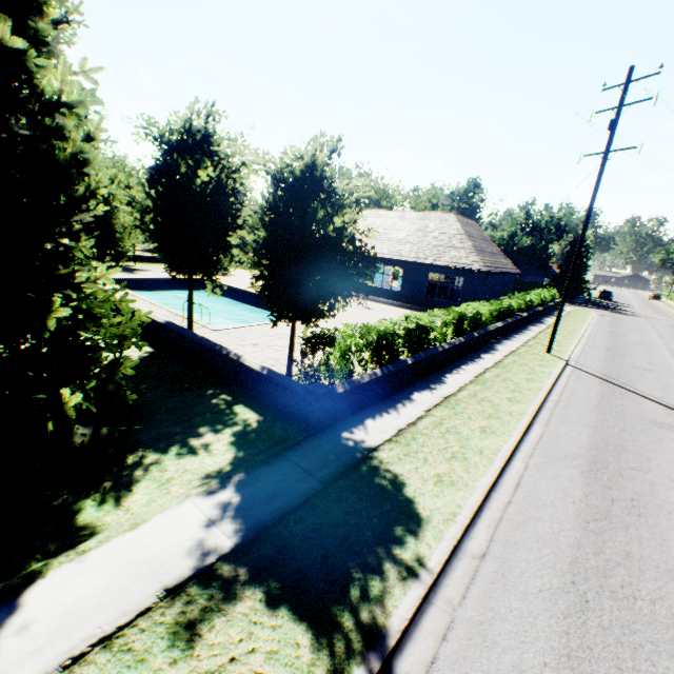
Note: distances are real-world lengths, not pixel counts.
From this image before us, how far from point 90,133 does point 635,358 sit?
2404 centimetres

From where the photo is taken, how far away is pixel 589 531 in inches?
219

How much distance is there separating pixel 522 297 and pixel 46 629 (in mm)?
28950

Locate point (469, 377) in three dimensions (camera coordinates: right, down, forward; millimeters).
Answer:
(4651, 1427, 11859)

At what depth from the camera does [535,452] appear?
25.5 ft

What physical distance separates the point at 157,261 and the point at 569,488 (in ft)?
127

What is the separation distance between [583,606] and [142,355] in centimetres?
1161

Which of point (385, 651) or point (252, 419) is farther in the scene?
point (252, 419)

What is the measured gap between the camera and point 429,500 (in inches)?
223

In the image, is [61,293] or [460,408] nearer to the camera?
[61,293]

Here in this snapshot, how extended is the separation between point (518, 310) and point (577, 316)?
11.6m

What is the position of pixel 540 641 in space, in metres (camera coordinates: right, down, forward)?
(2.32, 3.47, 3.83)

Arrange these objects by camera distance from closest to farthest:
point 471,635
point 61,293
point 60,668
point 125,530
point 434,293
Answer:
point 60,668, point 471,635, point 125,530, point 61,293, point 434,293

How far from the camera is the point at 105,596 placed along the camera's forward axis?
144 inches

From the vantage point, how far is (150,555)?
13.7 feet

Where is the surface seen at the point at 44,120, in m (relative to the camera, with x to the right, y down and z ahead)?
(-4.11, -3.04, 4.73)

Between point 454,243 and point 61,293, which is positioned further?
point 454,243

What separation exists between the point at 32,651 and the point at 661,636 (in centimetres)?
682

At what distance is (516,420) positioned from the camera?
29.4 ft

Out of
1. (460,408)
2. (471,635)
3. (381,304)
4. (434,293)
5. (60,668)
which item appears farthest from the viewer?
(434,293)

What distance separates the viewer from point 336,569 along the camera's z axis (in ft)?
14.0

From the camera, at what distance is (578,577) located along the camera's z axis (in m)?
4.69

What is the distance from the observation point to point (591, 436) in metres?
8.83
